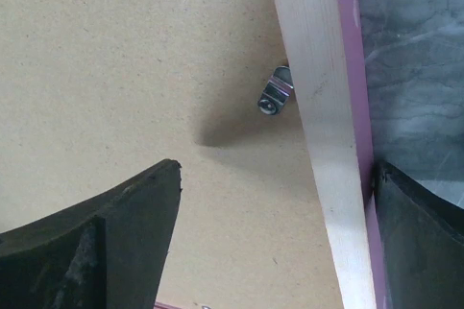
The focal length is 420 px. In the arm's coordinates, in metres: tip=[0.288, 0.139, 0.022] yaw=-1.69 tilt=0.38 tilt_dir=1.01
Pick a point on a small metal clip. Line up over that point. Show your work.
Small metal clip: at (279, 90)
Spot straight below the gripper: (285, 149)
Gap right in the picture ≈ -0.001 m
Gap up in the picture ≈ 0.027 m
Picture right, in the arm's axes = (cos(yaw), sin(yaw)) = (cos(-1.69), sin(-1.69)) = (-0.119, -0.993)
Picture up, in the arm's axes = (-sin(yaw), cos(yaw)) = (0.993, -0.119)
Move = gap right * picture right + gap up * picture up = -0.001 * (-0.119, -0.993) + 0.027 * (0.993, -0.119) = (0.027, -0.002) m
New position = tip + move = (0.288, 0.139) + (0.027, -0.002) = (0.315, 0.137) m
Length of the move = sqrt(0.027^2 + (-0.002)^2) = 0.027 m
Lined up before moving (within 0.02 m)? 0.027 >= 0.02, so no
